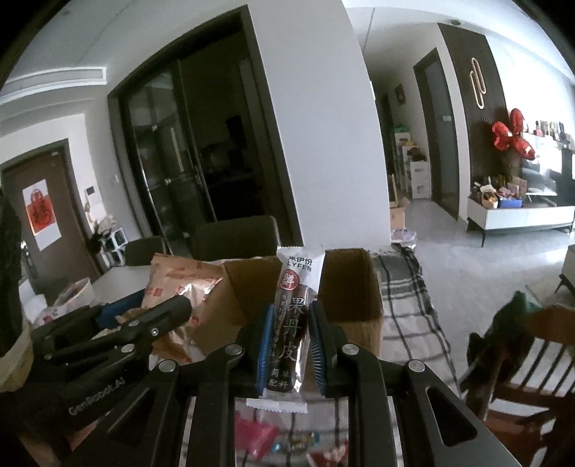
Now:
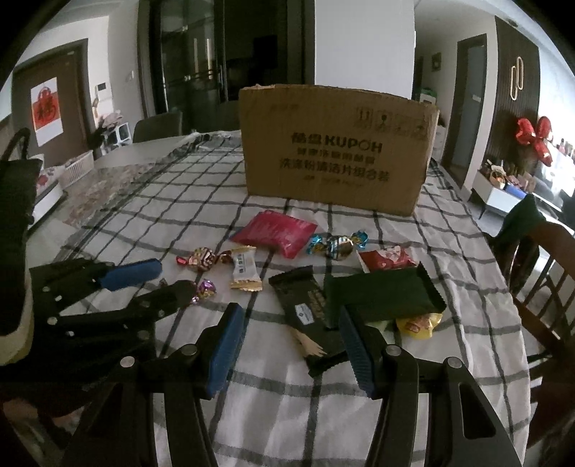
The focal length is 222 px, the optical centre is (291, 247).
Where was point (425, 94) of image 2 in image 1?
[399, 133]
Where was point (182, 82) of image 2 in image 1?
[164, 185]
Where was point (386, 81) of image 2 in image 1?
[356, 147]
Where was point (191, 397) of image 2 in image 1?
on the gripper
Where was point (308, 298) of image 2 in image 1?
out of view
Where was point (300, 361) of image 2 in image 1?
out of view
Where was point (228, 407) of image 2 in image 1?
out of view
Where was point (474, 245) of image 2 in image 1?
hidden
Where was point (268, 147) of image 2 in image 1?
hidden
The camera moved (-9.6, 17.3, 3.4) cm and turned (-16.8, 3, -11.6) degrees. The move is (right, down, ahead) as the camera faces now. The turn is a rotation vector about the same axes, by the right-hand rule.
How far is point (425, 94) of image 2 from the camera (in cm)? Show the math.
Match in image 1: (399, 133)
Lens distortion: too large to triangulate
Depth by eye ≈ 259.9 cm
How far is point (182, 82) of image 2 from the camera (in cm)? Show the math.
Match in image 1: (164, 185)
Lens distortion: too large to triangulate
Depth by eye ≈ 130.5 cm
